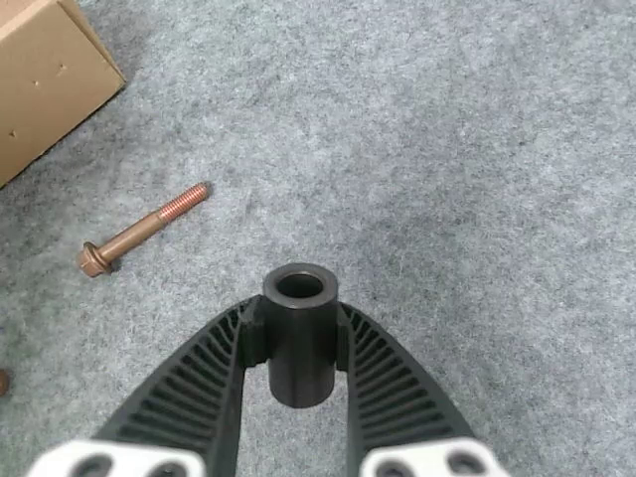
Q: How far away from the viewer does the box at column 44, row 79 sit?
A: 23.9cm
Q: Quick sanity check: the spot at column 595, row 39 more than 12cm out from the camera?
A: yes
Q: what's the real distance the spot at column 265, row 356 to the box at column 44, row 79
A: 21.1cm
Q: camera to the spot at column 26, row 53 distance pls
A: 22.2cm
